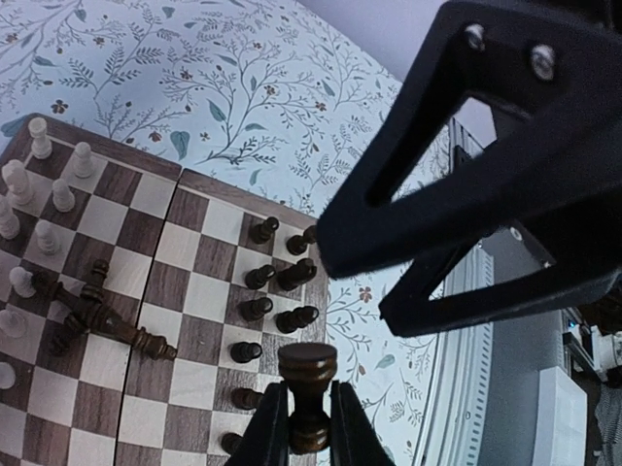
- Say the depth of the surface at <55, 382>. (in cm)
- Looks like 14.2 cm.
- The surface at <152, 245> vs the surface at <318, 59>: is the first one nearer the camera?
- yes
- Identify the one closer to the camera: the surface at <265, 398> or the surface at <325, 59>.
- The nearer one is the surface at <265, 398>.
